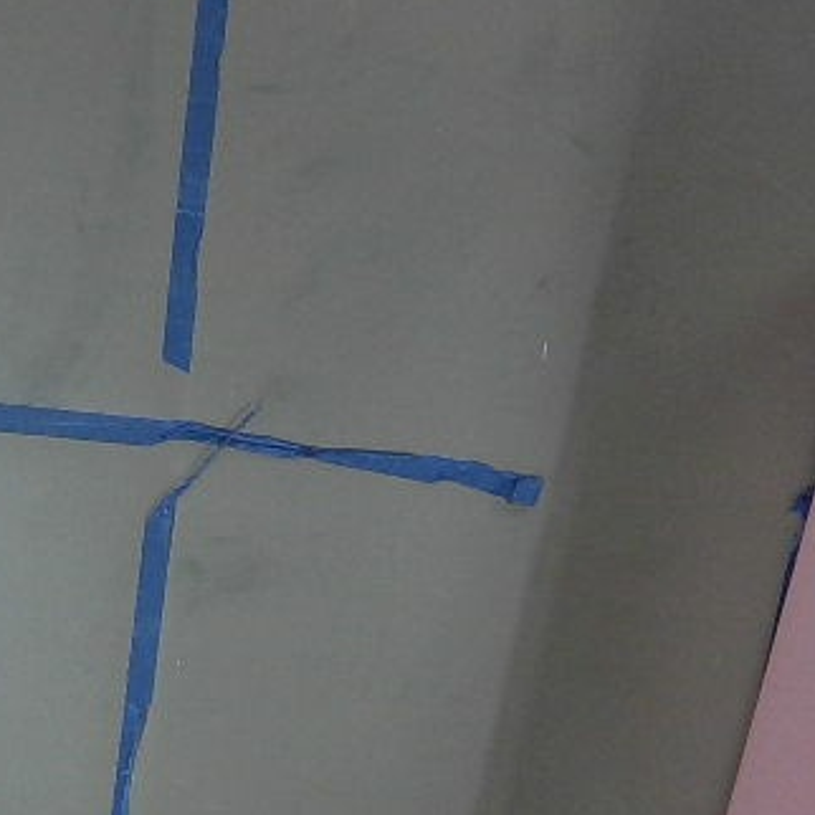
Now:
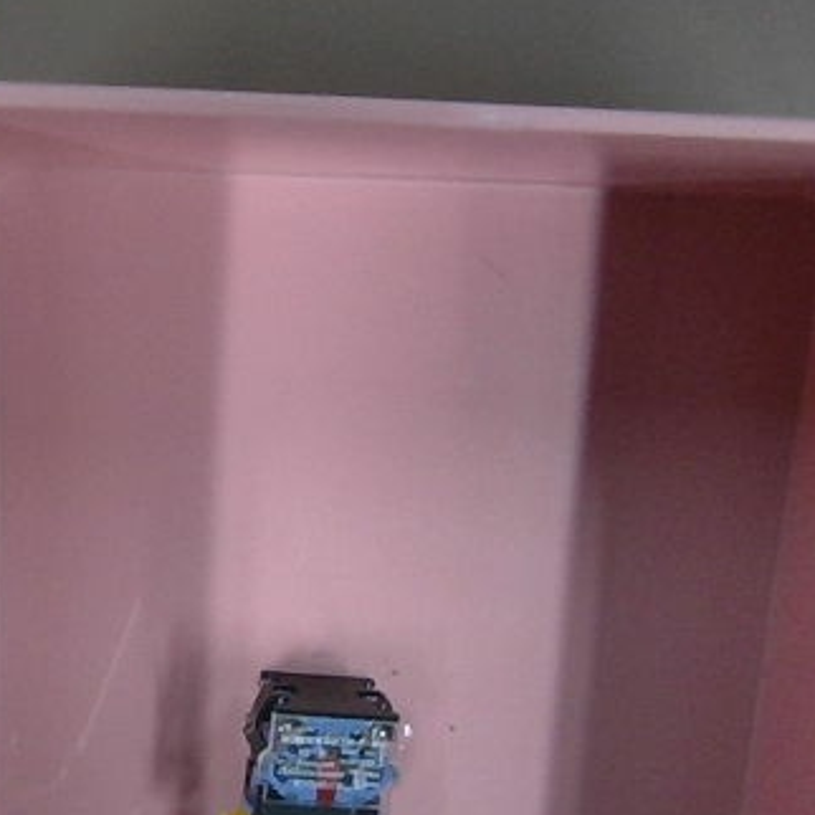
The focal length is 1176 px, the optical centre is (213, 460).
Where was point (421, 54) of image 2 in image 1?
out of view
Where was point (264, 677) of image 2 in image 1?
out of view
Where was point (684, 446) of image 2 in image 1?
out of view
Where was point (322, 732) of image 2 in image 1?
out of view
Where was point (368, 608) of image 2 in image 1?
out of view
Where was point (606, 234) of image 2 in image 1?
out of view
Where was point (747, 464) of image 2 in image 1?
out of view
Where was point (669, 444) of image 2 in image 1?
out of view
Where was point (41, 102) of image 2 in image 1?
out of view
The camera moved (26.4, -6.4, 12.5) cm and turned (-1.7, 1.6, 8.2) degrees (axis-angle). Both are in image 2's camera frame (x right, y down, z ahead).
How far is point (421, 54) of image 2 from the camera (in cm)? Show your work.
In image 1: out of view, so can't triangulate
Estimated depth ≈ 29.2 cm
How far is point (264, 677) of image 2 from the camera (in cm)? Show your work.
In image 1: out of view, so can't triangulate
Estimated depth ≈ 31.5 cm
